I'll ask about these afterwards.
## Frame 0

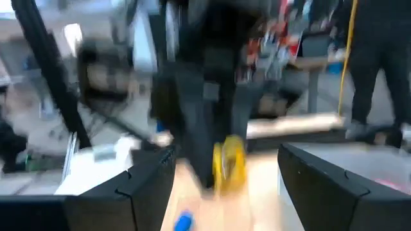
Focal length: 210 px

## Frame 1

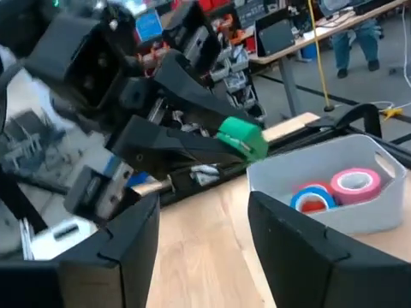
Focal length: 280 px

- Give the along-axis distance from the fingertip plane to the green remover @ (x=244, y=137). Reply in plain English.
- The approach-axis offset between the TCP and the green remover @ (x=244, y=137) is 5.2 cm.
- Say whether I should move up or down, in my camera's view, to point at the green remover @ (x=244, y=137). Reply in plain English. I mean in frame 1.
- In image space, the end effector points at the green remover @ (x=244, y=137) after moving up.
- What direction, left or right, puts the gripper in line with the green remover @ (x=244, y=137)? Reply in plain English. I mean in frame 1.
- The green remover @ (x=244, y=137) lies to the gripper's right.
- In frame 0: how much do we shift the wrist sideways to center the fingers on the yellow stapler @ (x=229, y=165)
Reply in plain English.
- The lateral shift required before the jaws line up with the yellow stapler @ (x=229, y=165) is 0.1 cm right.
